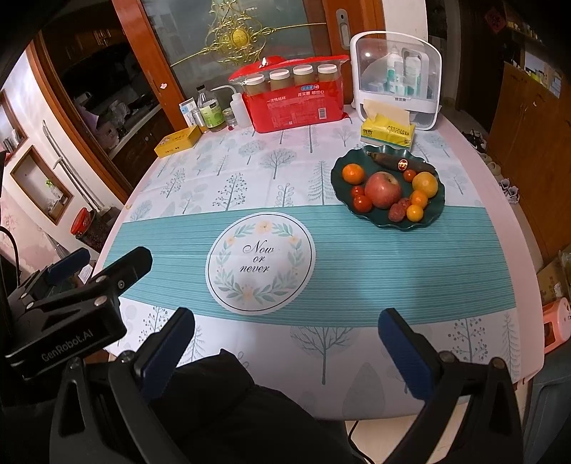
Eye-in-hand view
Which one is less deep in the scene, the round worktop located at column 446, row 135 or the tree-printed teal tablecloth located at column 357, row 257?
the tree-printed teal tablecloth
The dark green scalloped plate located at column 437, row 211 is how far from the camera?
about 32.4 centimetres
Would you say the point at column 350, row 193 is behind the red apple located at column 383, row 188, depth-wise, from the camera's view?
yes
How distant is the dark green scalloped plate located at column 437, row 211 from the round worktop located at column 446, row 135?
about 37.8 centimetres
